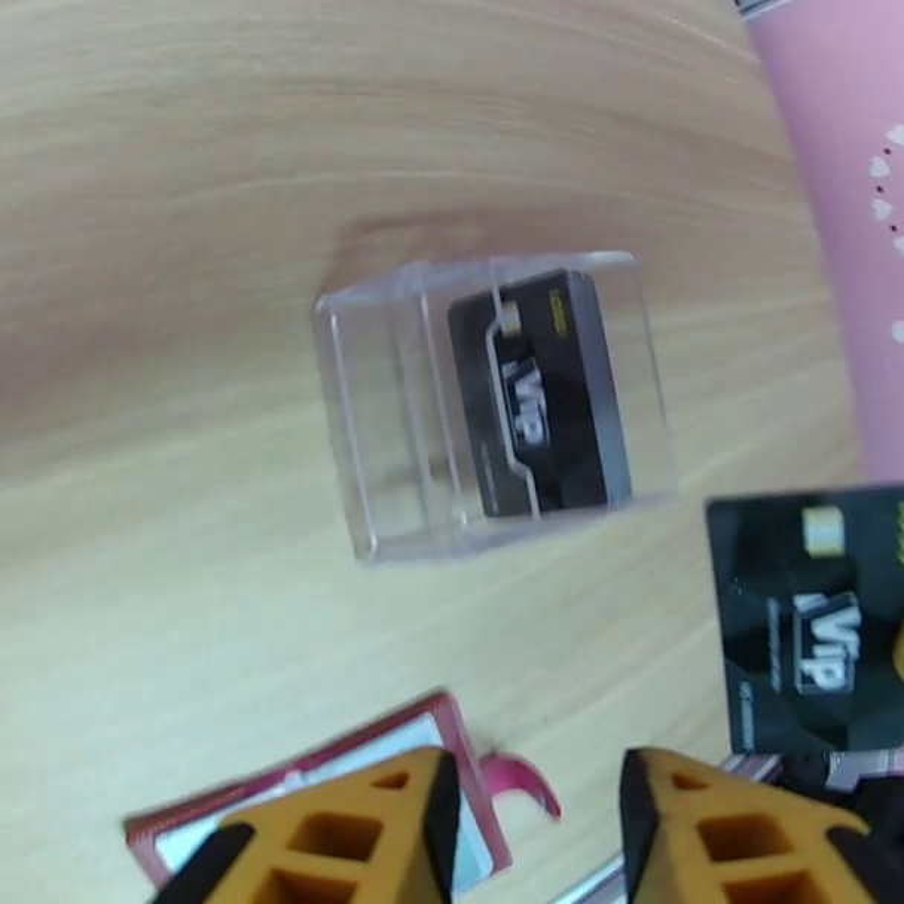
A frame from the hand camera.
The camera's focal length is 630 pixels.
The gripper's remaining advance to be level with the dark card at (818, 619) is 4.4 centimetres.
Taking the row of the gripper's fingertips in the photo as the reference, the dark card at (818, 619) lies above it.
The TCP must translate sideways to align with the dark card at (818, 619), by 6.7 centimetres right.
